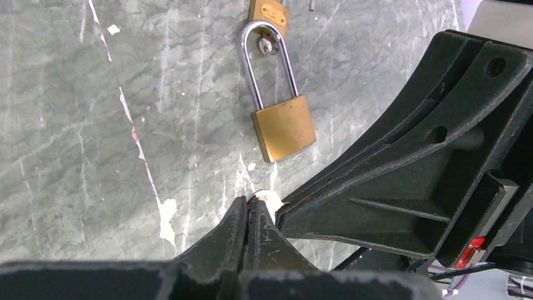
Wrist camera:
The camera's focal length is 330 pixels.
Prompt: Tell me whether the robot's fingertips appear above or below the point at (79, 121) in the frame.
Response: Below

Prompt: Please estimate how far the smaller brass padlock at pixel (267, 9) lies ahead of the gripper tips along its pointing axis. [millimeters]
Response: About 200 mm

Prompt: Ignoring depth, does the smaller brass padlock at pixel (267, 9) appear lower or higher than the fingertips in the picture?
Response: Higher

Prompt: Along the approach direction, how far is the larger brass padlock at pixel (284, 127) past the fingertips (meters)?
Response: About 0.125 m

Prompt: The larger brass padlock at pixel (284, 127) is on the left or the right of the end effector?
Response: Right

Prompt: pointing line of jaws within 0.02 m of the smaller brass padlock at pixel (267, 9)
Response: Yes

